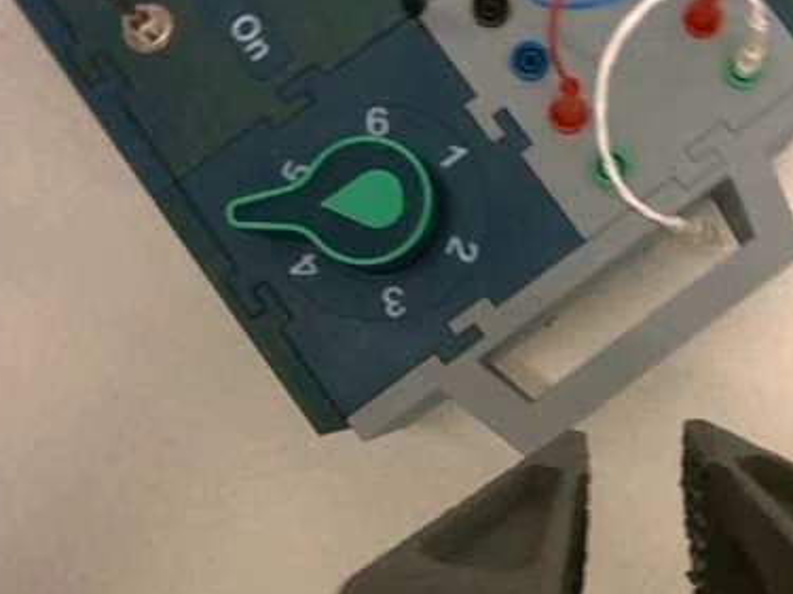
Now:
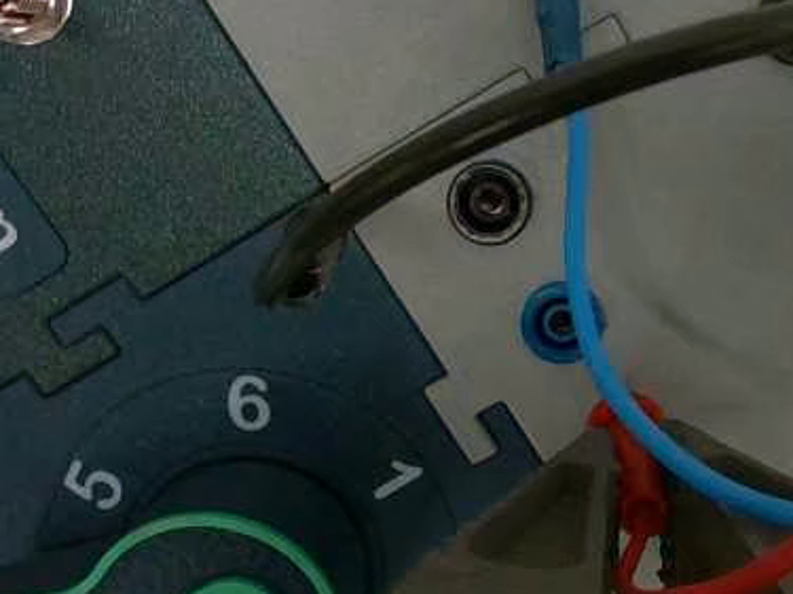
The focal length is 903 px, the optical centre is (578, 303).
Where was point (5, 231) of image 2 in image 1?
[262, 48]
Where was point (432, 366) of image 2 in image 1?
[468, 92]
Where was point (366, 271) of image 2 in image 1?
[434, 48]
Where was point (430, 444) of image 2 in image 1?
[469, 134]
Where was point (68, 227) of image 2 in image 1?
[292, 42]
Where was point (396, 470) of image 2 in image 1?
[452, 150]
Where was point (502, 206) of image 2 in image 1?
[496, 11]
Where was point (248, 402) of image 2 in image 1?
[377, 121]
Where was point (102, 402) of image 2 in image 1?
[304, 128]
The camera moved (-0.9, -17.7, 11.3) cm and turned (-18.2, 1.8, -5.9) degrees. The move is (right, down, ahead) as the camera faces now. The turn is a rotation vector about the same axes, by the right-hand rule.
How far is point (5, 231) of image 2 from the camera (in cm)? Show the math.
Same point in image 1: (262, 48)
Lens distortion: small
With the camera's turn undone = (262, 48) rotated by (18.2, -1.8, 5.9) degrees = (223, -353)
Shift in y = -353 − 231 = -584 px
Pixels from centre = -353 − 303 = -656 px
Depth = (focal length × move down − pixels from centre × move ahead) ÷ shift = (903 × (-17.7) − (-656) × 11.3) ÷ (-584) = (-15983.1 − (-7412.8)) ÷ (-584) = -8570.3 ÷ (-584) = 14.7 cm
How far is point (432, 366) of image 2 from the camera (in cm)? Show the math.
Same point in image 1: (468, 92)
Lens distortion: small
With the camera's turn undone = (468, 92) rotated by (18.2, -1.8, 5.9) degrees = (463, -263)
Shift in y = -263 − 366 = -629 px
Pixels from centre = -263 − 303 = -566 px
Depth = (focal length × move down − pixels from centre × move ahead) ÷ shift = (903 × (-17.7) − (-566) × 11.3) ÷ (-629) = (-15983.1 − (-6395.8)) ÷ (-629) = -9587.3 ÷ (-629) = 15.2 cm
